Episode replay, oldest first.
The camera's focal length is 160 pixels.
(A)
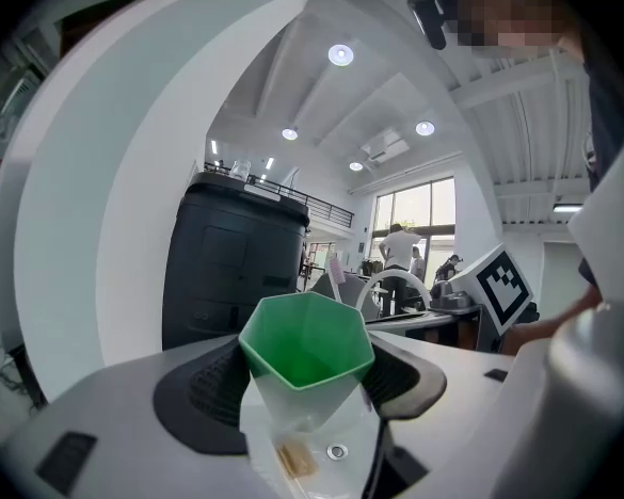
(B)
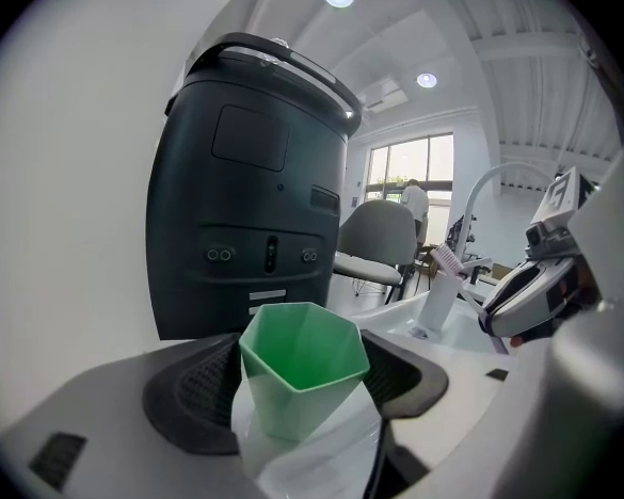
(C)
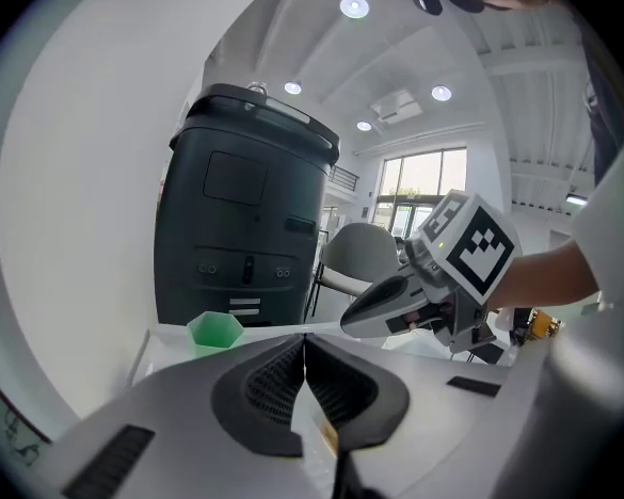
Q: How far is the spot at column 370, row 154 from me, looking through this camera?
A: Approximately 5.99 metres.
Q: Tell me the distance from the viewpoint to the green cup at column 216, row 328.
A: Approximately 0.19 metres.
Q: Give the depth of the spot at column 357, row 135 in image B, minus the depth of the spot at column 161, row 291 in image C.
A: 5.12 metres.
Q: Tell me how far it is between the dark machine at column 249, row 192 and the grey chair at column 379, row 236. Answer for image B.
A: Approximately 0.59 metres.
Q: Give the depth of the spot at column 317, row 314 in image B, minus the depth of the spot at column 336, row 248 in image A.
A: -7.35 metres.
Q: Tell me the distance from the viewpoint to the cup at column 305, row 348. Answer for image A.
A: Approximately 0.12 metres.
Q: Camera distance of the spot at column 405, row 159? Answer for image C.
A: Approximately 5.12 metres.
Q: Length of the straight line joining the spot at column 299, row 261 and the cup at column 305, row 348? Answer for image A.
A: Approximately 0.59 metres.
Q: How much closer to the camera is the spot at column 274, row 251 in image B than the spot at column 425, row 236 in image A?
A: 4.31 metres.
